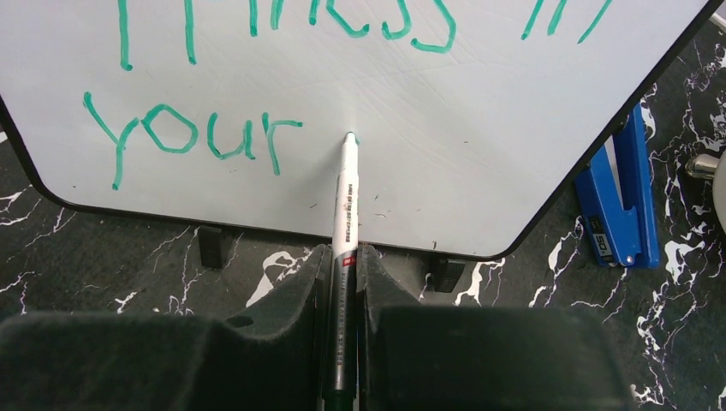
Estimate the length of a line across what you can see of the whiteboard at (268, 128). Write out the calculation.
True size ≈ 29.8 cm
Endpoints: (8, 128), (604, 128)
Size in the image = 604 - 8 = 596 px
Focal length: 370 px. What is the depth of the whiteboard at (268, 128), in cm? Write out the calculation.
Distance from the camera = focal length × true size / size in the image = 370 × 29.8 / 596 = 18.5 cm
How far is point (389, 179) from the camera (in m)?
0.212
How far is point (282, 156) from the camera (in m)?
0.198
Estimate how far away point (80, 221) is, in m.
0.236
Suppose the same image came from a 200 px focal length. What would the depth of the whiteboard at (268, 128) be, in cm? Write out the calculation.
Distance from the camera = focal length × true size / size in the image = 200 × 29.8 / 596 = 10.0 cm
